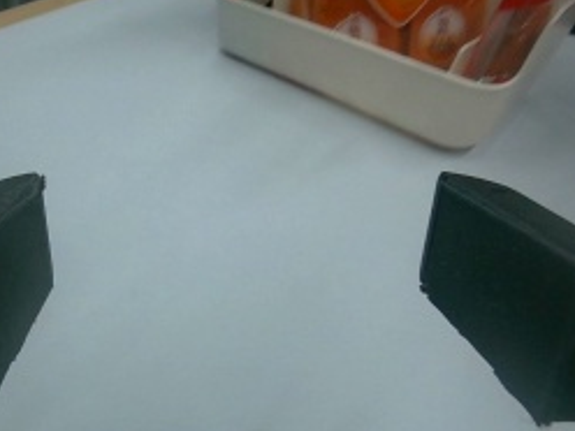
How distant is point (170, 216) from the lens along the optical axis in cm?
26.5

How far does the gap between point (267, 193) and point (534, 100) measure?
24.4 cm

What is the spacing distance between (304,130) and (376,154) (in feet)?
0.16

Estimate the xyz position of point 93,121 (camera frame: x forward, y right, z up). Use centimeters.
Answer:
(31.8, -12.7, 6.2)

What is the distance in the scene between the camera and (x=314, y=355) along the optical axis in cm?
21.8

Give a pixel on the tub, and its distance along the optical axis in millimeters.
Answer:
[411,79], 322 millimeters

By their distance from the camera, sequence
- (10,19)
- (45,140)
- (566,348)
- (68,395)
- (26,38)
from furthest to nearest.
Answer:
(10,19), (26,38), (45,140), (68,395), (566,348)

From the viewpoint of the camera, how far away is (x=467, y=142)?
336 millimetres

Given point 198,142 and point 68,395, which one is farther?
point 198,142

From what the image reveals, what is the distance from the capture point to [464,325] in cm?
9.8

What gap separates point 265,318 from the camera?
22.7cm

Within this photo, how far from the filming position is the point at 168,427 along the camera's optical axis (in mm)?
183

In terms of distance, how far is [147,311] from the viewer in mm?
218

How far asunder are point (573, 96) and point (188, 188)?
321 millimetres

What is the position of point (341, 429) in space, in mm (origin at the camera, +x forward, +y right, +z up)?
(196, 20, -82)

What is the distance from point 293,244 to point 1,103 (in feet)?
0.74

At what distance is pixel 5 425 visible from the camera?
0.559 feet
